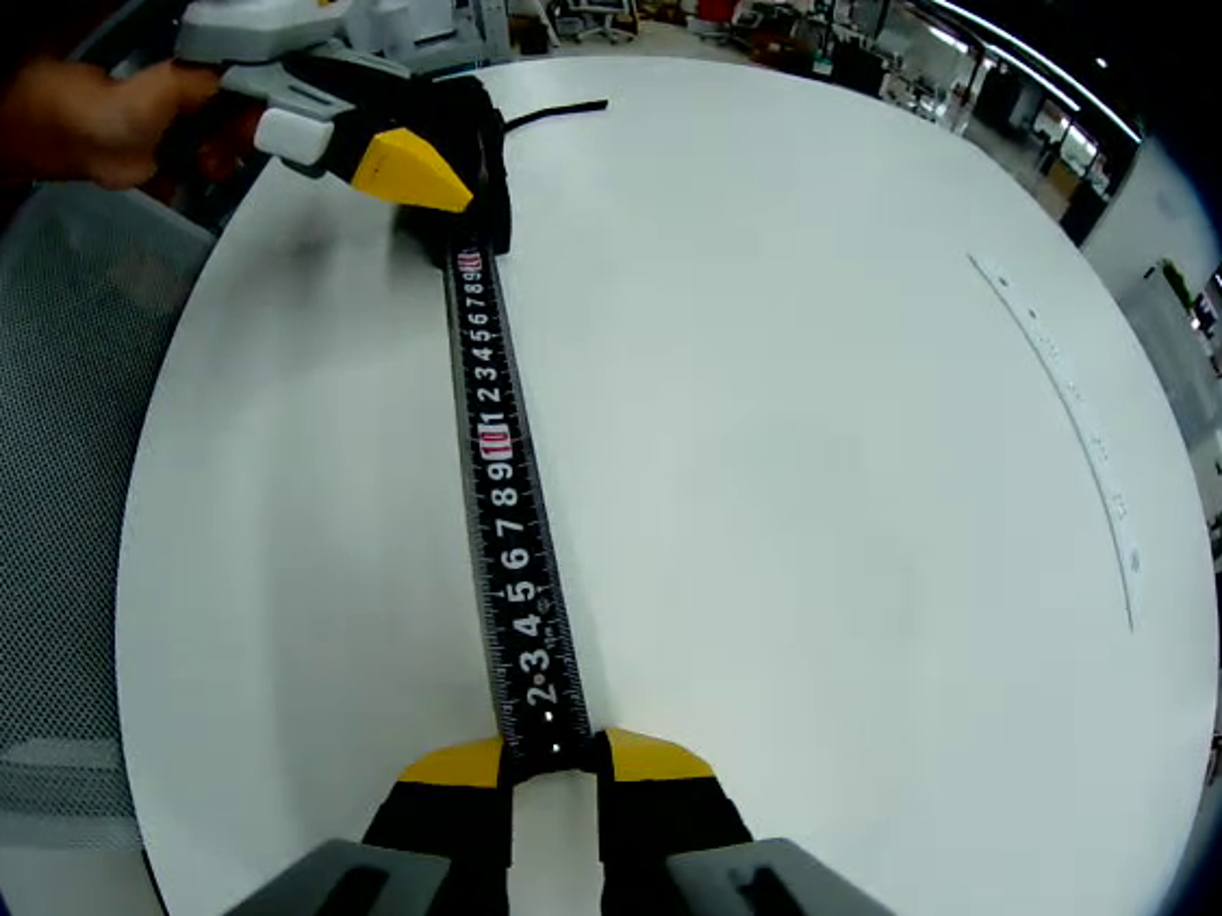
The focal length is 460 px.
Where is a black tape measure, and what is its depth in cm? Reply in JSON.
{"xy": [537, 689], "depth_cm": 11.1}
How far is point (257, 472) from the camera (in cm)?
16.2
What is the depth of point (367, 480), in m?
0.157
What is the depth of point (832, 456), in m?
0.149
